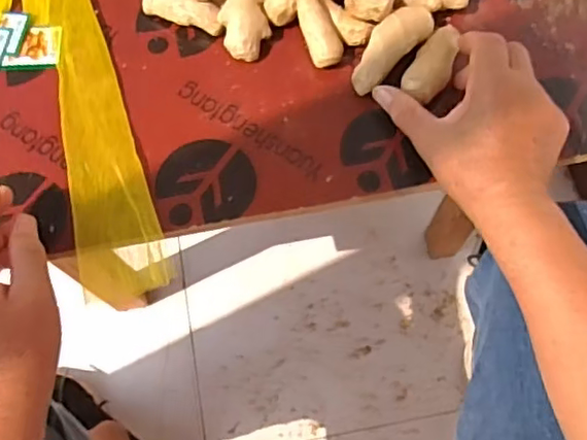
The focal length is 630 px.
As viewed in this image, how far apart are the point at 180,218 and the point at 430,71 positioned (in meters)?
0.211

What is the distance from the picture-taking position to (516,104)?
0.400 meters

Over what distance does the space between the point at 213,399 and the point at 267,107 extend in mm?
510

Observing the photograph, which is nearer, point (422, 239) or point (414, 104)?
point (414, 104)

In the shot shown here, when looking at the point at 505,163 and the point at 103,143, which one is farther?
the point at 103,143

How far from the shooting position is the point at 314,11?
0.471 meters

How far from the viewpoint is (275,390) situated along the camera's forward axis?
2.833ft

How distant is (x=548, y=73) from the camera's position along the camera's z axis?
0.489 m

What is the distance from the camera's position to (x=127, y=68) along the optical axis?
488 mm

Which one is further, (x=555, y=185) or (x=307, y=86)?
(x=555, y=185)

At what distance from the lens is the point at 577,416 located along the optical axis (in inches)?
14.19

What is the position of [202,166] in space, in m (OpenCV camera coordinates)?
(-0.067, -0.039, 0.458)

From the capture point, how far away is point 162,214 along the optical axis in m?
0.440

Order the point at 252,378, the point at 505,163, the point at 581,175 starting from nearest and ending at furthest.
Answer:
the point at 505,163 → the point at 252,378 → the point at 581,175

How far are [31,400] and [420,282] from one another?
25.61 inches

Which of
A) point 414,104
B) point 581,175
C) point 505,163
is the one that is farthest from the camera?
point 581,175

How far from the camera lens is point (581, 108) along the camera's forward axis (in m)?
0.478

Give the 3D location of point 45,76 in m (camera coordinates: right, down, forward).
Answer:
(-0.195, -0.113, 0.487)

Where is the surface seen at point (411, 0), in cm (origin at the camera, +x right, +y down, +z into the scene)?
(9.2, -17.1, 48.7)

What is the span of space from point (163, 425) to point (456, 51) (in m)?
0.617

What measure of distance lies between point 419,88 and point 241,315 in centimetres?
52.4

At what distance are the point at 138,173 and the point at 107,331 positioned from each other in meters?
0.497

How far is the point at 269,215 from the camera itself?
44.7cm
